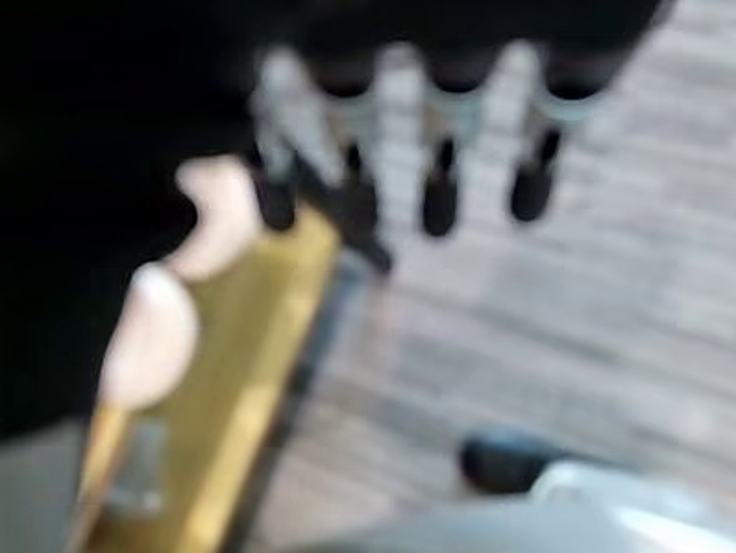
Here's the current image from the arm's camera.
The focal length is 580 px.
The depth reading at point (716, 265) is twenty-two inches.
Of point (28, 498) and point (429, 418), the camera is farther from point (429, 418).
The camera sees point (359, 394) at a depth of twenty-five inches.
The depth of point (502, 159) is twenty-six inches.
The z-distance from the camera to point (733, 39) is twenty-five inches.
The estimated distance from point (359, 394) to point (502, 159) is twelve inches.
